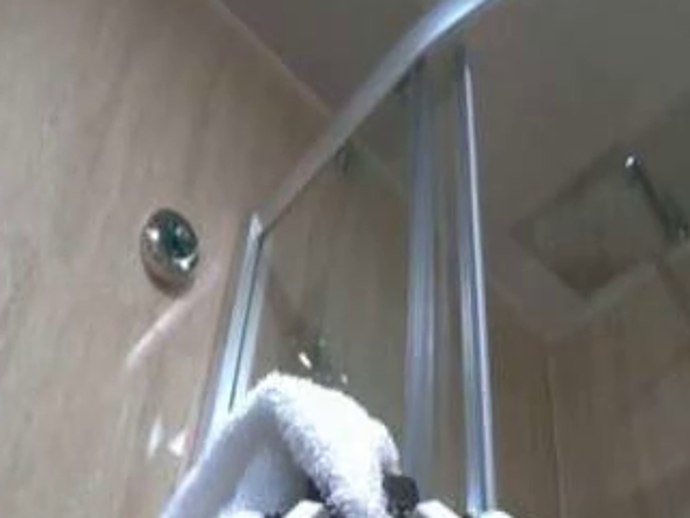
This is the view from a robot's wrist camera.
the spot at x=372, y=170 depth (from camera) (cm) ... 106
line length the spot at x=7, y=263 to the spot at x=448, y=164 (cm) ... 58
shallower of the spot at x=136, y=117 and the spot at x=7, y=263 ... spot at x=7, y=263
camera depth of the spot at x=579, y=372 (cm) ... 160
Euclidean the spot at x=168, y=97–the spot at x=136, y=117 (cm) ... 9
